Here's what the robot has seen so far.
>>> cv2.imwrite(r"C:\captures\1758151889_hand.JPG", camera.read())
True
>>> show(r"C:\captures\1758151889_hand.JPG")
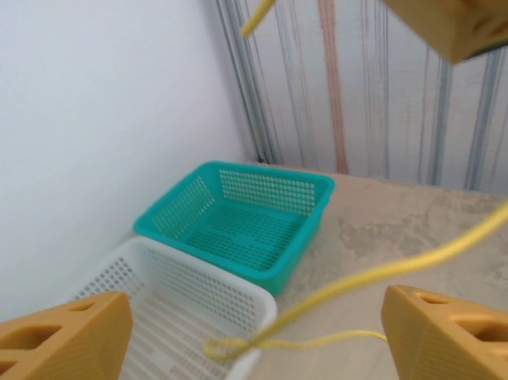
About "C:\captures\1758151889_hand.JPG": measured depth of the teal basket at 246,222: 71.0cm.
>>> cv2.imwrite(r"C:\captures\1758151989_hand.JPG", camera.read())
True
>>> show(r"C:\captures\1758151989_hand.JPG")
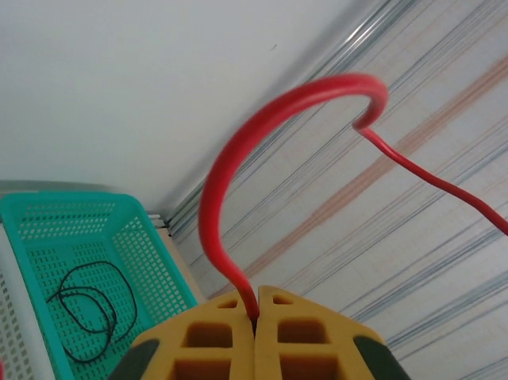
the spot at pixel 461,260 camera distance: 58.8cm.
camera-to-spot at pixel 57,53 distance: 40.5cm.
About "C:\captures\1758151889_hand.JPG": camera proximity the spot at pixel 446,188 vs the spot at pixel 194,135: The spot at pixel 446,188.
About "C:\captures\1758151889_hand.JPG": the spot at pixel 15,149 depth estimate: 50.9cm.
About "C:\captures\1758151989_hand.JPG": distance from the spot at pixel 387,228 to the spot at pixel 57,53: 65.4cm.
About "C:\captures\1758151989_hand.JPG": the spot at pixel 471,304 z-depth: 57.8cm.
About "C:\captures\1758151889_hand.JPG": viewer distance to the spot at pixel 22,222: 53.6cm.
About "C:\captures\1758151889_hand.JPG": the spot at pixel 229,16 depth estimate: 75.7cm.
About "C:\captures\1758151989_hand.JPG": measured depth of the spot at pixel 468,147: 58.8cm.
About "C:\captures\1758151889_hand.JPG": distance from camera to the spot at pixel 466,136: 63.1cm.
